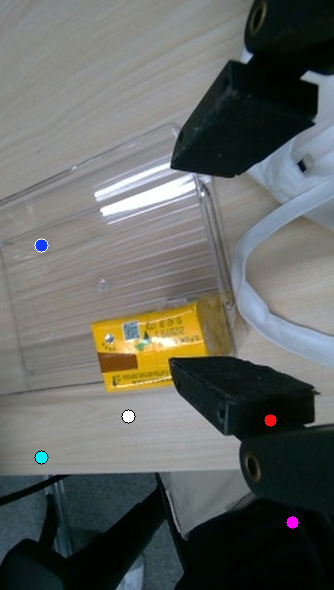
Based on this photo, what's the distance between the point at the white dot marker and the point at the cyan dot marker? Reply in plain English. The 3D distance between the point at the white dot marker and the point at the cyan dot marker comes to 13.2cm.
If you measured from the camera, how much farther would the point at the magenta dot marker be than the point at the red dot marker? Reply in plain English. The depth gap between the point at the red dot marker and the farther point at the magenta dot marker is 24.2cm.
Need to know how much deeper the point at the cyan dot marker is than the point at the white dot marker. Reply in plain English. The extra depth of the point at the cyan dot marker over the point at the white dot marker is 4.5cm.
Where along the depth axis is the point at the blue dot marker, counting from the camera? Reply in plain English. From the viewpoint of this photo, the point at the blue dot marker is 32.5cm away.
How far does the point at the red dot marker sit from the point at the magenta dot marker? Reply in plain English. As the crow flies, the point at the magenta dot marker to the point at the red dot marker is 33.5cm.
